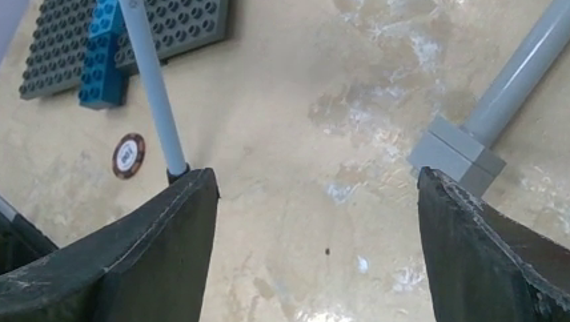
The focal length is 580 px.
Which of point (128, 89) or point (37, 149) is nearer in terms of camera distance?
point (128, 89)

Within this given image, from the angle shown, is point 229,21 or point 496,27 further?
point 229,21

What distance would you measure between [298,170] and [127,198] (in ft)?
0.585

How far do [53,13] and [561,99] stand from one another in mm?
521

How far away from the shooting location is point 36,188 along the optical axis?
0.586 meters

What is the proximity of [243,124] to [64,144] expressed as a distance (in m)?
0.237

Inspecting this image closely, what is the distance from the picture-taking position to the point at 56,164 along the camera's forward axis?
1.878 ft

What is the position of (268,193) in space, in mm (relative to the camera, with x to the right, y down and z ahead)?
(-11, 21, 392)

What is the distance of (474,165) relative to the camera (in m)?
0.273

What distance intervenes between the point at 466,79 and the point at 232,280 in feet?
0.653

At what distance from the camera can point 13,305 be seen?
0.068 metres

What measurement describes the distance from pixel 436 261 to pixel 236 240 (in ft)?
0.924

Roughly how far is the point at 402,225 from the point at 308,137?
0.302ft

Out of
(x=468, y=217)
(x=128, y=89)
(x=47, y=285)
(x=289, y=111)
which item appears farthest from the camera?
(x=128, y=89)

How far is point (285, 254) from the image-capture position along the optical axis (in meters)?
0.369

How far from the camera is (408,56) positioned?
0.345 meters

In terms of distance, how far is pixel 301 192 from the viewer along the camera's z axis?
374 mm

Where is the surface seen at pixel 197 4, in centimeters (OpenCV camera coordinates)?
(-7.0, -12.6, 46.0)

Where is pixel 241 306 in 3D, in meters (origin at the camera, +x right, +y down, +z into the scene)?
(-0.027, 0.093, 0.382)

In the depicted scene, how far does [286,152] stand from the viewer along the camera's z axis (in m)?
0.390

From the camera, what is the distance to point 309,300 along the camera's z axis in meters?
0.350

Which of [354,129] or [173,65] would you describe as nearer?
[354,129]

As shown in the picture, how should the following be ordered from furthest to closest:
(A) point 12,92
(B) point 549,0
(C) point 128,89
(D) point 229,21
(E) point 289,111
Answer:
1. (A) point 12,92
2. (C) point 128,89
3. (D) point 229,21
4. (E) point 289,111
5. (B) point 549,0
